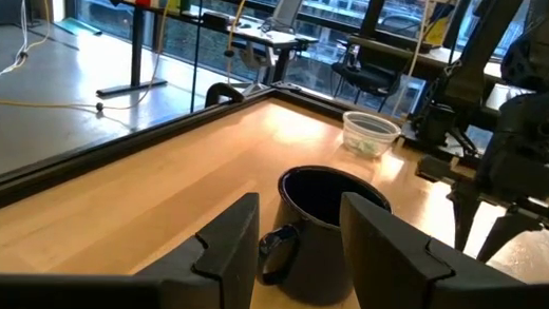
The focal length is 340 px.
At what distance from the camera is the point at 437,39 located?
129.8cm

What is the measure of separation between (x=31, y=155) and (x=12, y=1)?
2.743 m

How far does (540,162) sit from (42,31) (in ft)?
15.372

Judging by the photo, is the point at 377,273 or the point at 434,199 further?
the point at 434,199

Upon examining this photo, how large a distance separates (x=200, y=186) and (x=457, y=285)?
1.266 feet

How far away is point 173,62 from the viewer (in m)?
3.570

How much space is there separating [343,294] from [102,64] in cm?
358.8

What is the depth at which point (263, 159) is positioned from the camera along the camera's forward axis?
20.78 inches

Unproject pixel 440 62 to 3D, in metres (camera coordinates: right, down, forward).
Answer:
(0.477, -0.265, 0.993)

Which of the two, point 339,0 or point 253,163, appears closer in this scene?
point 253,163

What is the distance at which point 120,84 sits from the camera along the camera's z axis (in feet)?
9.539

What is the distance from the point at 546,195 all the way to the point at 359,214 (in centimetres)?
36.3

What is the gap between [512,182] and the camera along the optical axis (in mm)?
368

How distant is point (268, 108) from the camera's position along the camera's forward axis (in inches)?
29.64

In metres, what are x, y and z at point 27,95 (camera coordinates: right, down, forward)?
(-1.767, -0.424, 2.340)

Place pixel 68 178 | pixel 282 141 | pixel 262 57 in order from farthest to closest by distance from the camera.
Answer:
1. pixel 262 57
2. pixel 282 141
3. pixel 68 178

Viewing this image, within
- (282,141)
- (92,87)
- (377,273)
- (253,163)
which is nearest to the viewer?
(377,273)

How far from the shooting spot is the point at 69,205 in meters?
0.335

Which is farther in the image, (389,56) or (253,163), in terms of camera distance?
(389,56)

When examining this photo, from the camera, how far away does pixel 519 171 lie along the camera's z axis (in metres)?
0.364

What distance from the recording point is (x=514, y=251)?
466mm

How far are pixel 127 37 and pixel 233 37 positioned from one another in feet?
7.486

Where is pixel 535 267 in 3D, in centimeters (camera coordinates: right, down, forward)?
(32.9, 14.2, 44.5)
